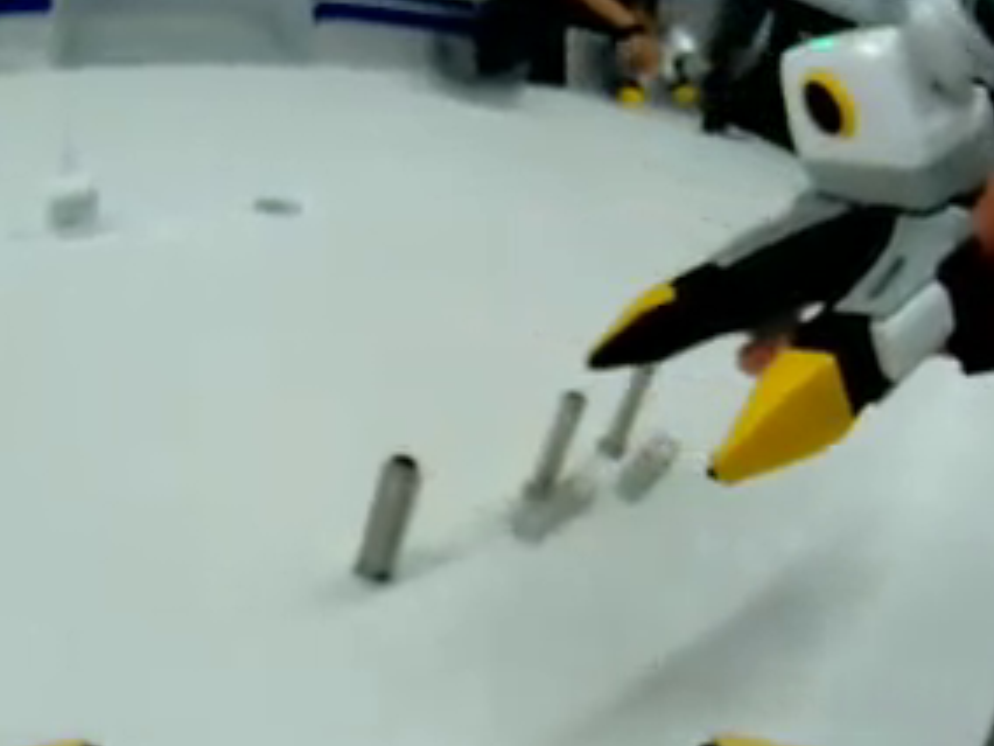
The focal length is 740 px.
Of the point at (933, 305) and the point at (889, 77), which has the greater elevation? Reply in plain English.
The point at (889, 77) is higher.

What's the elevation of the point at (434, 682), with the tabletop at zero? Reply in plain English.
It's 0.0 centimeters up.

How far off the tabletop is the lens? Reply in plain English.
The camera is at 21.8 centimeters.

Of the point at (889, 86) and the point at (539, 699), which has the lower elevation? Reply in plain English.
The point at (539, 699) is lower.

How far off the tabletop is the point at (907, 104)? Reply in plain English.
Its height is 22.4 centimeters.

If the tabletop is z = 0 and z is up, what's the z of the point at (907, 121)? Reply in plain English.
It's 21.8 centimeters up.

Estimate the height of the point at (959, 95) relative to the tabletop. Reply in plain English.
It's 23.7 centimeters up.

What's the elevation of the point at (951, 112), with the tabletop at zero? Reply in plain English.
It's 22.9 centimeters up.

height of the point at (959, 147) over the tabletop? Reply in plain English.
It's 21.9 centimeters up.

